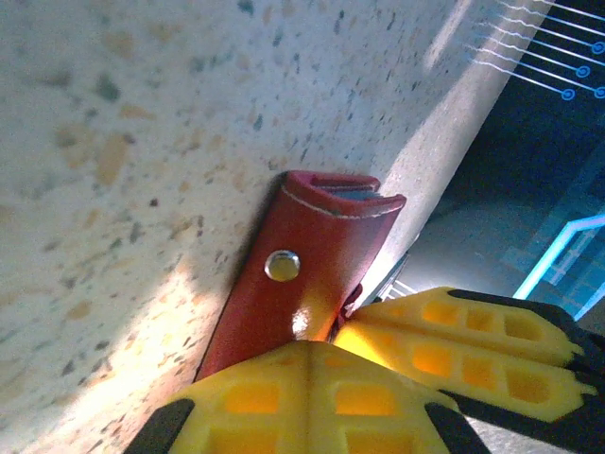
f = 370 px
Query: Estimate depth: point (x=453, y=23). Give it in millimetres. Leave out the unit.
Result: 121
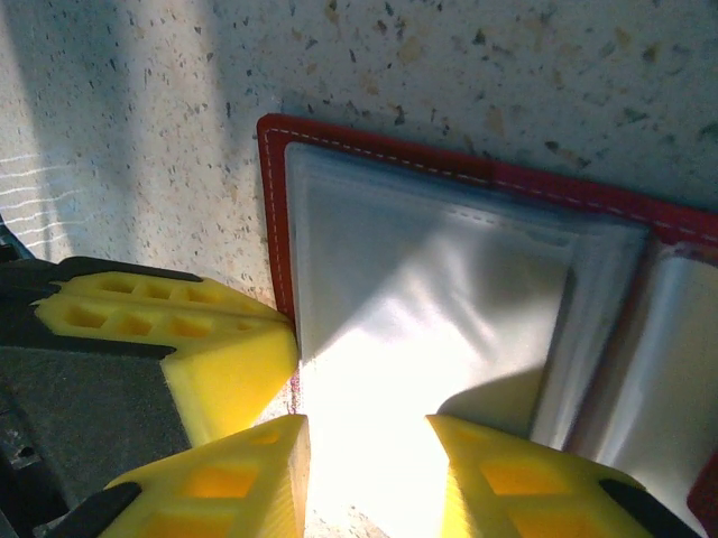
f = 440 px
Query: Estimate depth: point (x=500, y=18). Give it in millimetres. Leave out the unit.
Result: 66
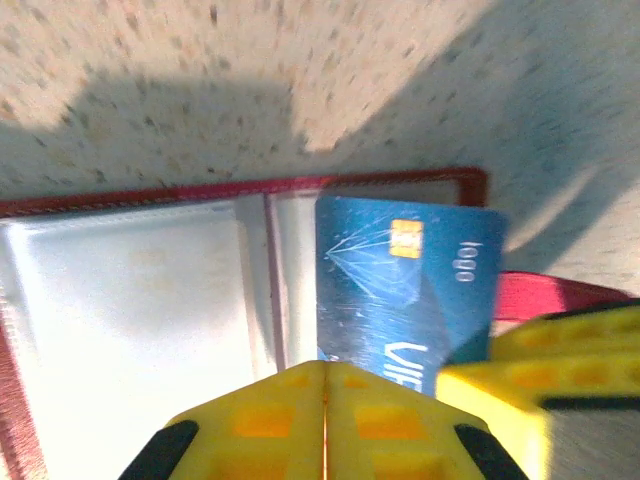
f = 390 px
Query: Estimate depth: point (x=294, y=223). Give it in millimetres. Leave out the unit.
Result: 117
